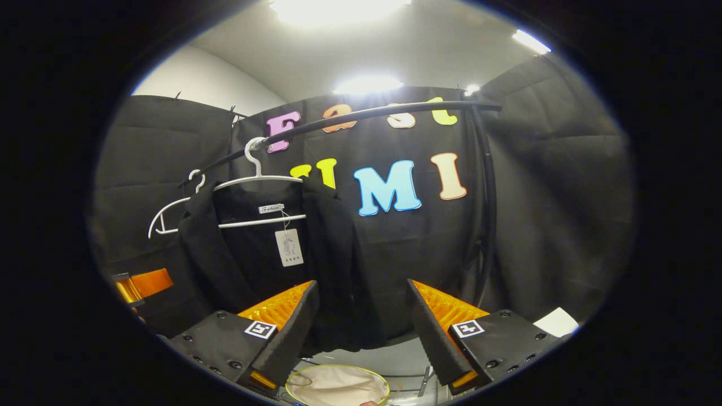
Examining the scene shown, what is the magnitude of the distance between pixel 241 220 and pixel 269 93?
2996 millimetres

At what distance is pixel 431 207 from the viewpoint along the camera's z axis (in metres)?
0.901

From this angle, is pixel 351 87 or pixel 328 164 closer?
pixel 328 164

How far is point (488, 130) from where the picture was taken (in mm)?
744

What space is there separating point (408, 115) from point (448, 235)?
84.4 centimetres

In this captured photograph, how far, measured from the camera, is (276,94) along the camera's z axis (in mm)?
2197

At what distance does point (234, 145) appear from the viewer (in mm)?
995

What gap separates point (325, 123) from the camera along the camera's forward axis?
0.874ft

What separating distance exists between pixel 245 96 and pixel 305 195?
105.60 inches

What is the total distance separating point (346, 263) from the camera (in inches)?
14.20

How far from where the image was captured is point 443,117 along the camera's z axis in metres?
0.937

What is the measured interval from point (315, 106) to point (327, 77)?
1.754 meters

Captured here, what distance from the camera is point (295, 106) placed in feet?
3.422

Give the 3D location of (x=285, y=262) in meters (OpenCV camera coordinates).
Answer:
(-0.164, 0.131, 0.339)

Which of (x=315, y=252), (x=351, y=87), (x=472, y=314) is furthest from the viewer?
(x=351, y=87)

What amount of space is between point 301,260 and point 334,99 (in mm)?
1199

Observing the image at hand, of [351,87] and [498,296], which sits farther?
[351,87]

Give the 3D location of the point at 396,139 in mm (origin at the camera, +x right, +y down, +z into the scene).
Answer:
(194, -443, 965)

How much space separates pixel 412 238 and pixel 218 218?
84.4cm

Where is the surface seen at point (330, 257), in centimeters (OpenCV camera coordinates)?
(-6.8, 11.8, 35.6)

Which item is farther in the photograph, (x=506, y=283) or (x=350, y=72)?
(x=350, y=72)

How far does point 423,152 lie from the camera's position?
0.935m

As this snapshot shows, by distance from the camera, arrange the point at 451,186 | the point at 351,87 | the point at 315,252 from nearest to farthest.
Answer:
1. the point at 315,252
2. the point at 451,186
3. the point at 351,87
